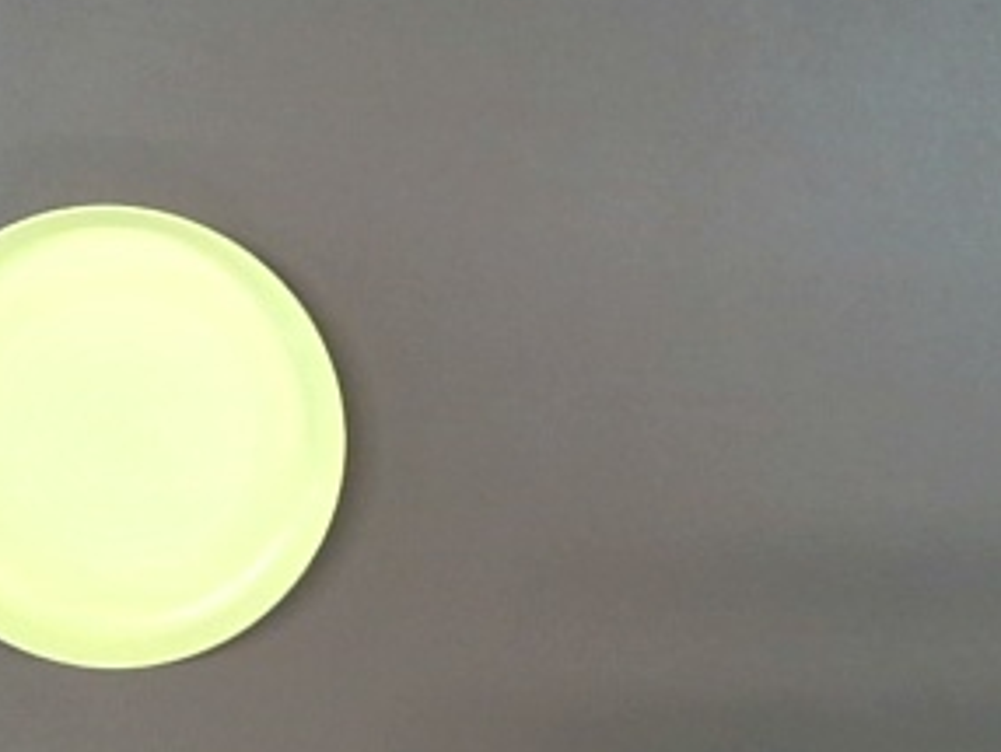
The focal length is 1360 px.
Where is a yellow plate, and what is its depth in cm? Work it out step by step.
Location: (106, 396)
Opposite edges: (110, 208), (110, 666)
Span in pixels = 666 − 208 = 458 px
Actual span ≈ 18.5 cm
Distance from the camera = focal length × actual span / span in pixels = 1360 × 18.5 / 458 = 54.9 cm
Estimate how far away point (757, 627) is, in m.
0.569
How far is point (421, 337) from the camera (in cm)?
54.8
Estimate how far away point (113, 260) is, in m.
0.535
